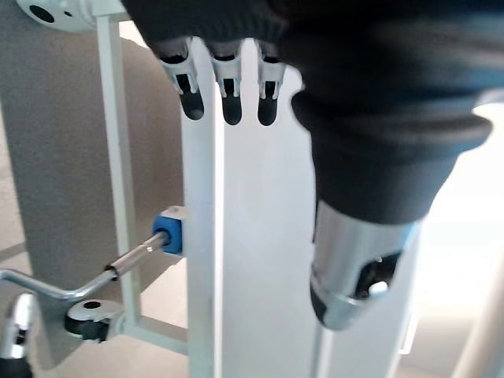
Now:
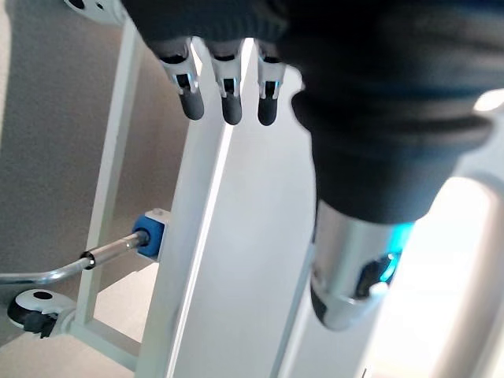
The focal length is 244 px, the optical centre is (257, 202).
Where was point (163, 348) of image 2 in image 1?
[207, 334]
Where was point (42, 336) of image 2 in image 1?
[100, 341]
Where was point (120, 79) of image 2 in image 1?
[107, 84]
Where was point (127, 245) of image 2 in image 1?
[149, 248]
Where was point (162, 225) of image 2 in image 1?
[179, 222]
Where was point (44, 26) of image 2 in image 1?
[21, 49]
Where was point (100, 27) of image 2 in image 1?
[74, 35]
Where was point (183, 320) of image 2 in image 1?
[219, 307]
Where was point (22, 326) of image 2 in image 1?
[80, 336]
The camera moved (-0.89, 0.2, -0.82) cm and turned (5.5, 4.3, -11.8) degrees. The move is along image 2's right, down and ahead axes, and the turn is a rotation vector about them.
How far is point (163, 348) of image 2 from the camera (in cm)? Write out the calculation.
In image 1: (207, 334)
Lens distortion: small
Corrected for the turn = (207, 334) rotated by (-5.5, -4.3, 11.8) degrees = (153, 353)
Shift in x = 153 - 163 = -10 px
Pixels from centre = 153 - 257 = -104 px
Depth = (focal length × move right - pixels from centre × move ahead) / shift = (244 × (-0.89) - (-104) × (-0.82)) / (-10) = (-217.16 - 85.28) / (-10) = -302.44 / (-10) = 30.2 cm
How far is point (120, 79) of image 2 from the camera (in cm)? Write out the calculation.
In image 1: (107, 84)
Lens distortion: small
Corrected for the turn = (107, 84) rotated by (-5.5, -4.3, 11.8) degrees = (114, 78)
Shift in x = 114 - 120 = -6 px, too small to triangulate
Depth by eye ≈ 46.9 cm
